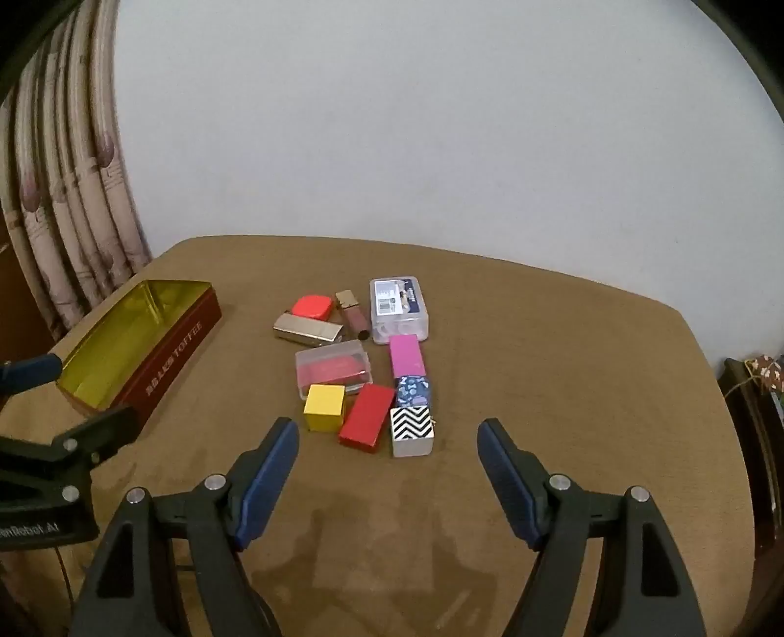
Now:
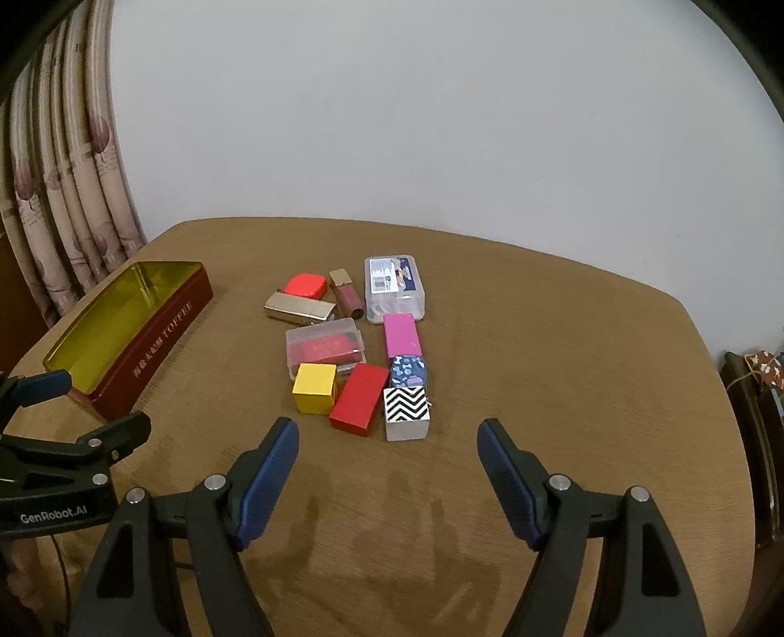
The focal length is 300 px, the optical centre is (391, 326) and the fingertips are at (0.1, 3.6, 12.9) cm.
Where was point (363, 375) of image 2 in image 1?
[370, 394]
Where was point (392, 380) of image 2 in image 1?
[398, 400]
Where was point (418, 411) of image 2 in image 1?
[423, 429]
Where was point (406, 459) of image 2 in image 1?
[411, 474]
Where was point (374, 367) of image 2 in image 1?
[380, 387]
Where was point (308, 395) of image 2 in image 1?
[319, 415]
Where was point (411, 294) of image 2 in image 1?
[415, 316]
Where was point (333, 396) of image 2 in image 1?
[342, 416]
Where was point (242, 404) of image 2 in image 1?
[253, 423]
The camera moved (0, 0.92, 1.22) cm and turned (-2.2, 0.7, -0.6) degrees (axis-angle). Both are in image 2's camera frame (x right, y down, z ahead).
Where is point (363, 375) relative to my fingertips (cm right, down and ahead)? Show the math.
Same point in image 1: (370, 394)
Lens distortion: small
With the camera's turn undone = (370, 394) rotated by (2.2, -0.7, 0.6) degrees = (366, 382)
Shift in y = 382 − 375 = 7 px, too small to triangulate
Depth ≈ 23.4 cm
Right of the camera = (x − centre x) × depth ÷ focal length = (363 − 391) × 23.4 ÷ 300 = -2.2 cm
Down from the camera = (y − centre y) × depth ÷ focal length = (375 − 326) × 23.4 ÷ 300 = 3.8 cm
Offset = (right, down, depth) − fingertips = (-2.2, 3.8, 23.4) − (0.1, 3.6, 12.9) = (-2.3, 0.2, 10.5) cm
Between the fingers? no
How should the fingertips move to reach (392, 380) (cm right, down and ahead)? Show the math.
Same point in image 1: (398, 400)
Lens distortion: small
With the camera's turn undone = (398, 400) rotated by (2.2, -0.7, 0.6) degrees = (394, 388)
Shift in y = 388 − 380 = 8 px, too small to triangulate
Depth ≈ 22.6 cm
Right of the camera = (x − centre x) × depth ÷ focal length = (392 − 391) × 22.6 ÷ 300 = 0.1 cm
Down from the camera = (y − centre y) × depth ÷ focal length = (380 − 326) × 22.6 ÷ 300 = 4.1 cm
Offset = (right, down, depth) − fingertips = (0.1, 4.1, 22.6) − (0.1, 3.6, 12.9) = (0.0, 0.5, 9.7) cm
Between the fingers? no
